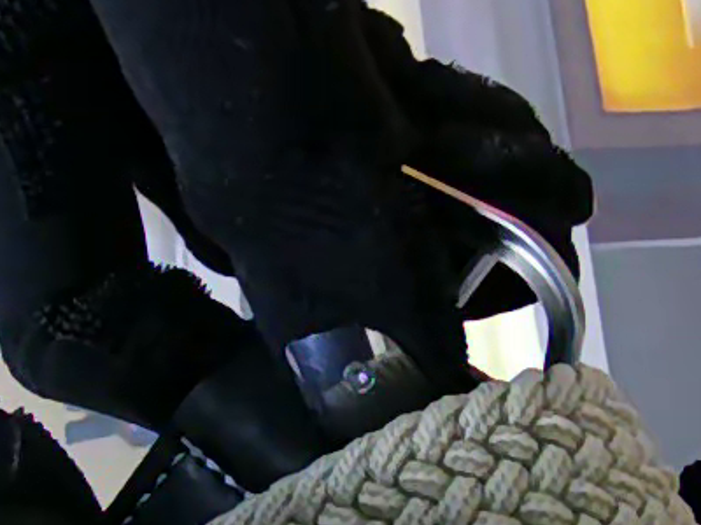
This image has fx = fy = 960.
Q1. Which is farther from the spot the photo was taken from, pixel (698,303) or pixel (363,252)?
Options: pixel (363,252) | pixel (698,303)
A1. pixel (698,303)

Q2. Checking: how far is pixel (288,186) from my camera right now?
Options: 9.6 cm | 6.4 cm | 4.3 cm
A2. 9.6 cm

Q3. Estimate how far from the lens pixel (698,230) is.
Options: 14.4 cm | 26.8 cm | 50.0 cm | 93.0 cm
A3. 50.0 cm

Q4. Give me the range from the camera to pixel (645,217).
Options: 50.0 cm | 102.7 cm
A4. 50.0 cm

